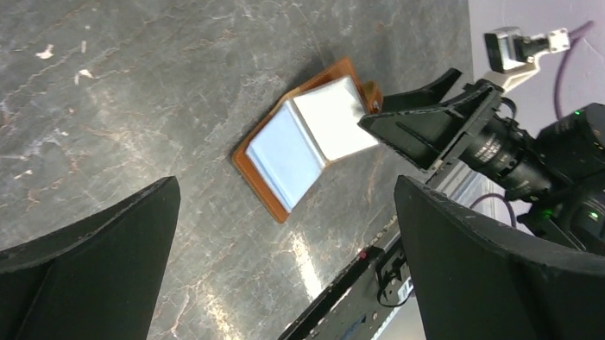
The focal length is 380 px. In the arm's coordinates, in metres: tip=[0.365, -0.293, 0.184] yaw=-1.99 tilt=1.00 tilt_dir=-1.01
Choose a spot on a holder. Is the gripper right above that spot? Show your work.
Holder: at (300, 138)
Where the gripper would land: (136, 144)
Gap right in the picture ≈ 0.169 m
Gap up in the picture ≈ -0.008 m
Picture right, in the arm's axes = (cos(yaw), sin(yaw)) = (cos(-1.99), sin(-1.99)) = (-0.407, -0.913)
Picture up, in the arm's axes = (-sin(yaw), cos(yaw)) = (0.913, -0.407)
Move = gap right × picture right + gap up × picture up = 0.169 × (-0.407, -0.913) + (-0.008) × (0.913, -0.407) = (-0.076, -0.151) m
New position = tip + move = (0.365, -0.293) + (-0.076, -0.151) = (0.289, -0.444) m
Length of the move = √((-0.076)² + (-0.151)²) = 0.169 m
Lined up (within 0.02 m)? 0.169 ≥ 0.02, so no
